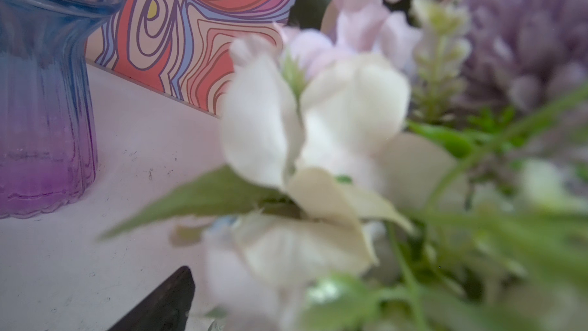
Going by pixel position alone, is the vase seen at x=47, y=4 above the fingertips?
Yes.
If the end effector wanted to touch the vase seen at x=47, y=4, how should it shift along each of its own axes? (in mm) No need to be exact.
Head 145 mm left, 105 mm up and 88 mm forward.
